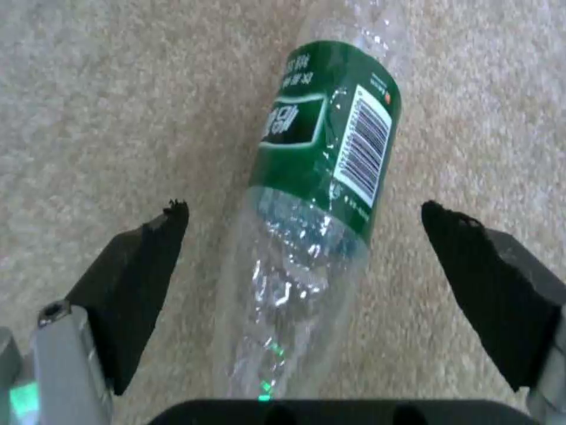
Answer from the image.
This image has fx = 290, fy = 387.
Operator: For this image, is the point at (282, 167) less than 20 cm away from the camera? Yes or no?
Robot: Yes
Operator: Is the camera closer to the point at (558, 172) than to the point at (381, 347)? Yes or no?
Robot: No
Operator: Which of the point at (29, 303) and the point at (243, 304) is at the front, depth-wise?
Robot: The point at (243, 304)
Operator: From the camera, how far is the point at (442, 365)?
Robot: 15.3 cm
